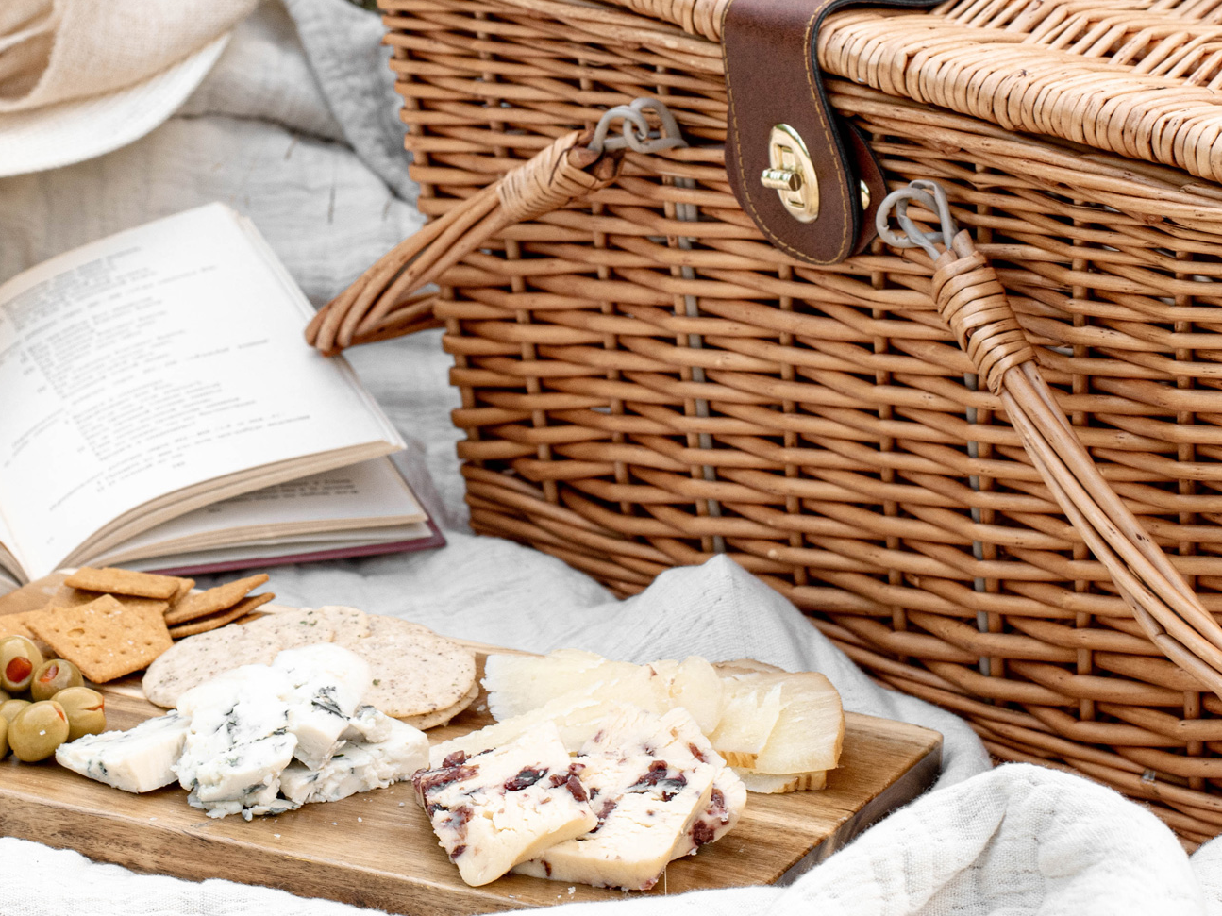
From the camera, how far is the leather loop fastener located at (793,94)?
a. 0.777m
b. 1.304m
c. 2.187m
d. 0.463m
a.
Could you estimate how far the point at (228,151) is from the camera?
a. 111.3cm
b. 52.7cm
a.
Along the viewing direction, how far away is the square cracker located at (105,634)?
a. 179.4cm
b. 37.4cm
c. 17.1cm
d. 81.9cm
d.
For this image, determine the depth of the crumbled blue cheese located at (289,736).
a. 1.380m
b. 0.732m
b.
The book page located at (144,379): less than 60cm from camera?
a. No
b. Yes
a.
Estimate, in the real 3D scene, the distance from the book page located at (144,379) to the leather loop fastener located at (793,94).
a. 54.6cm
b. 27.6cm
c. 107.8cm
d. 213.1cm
b.
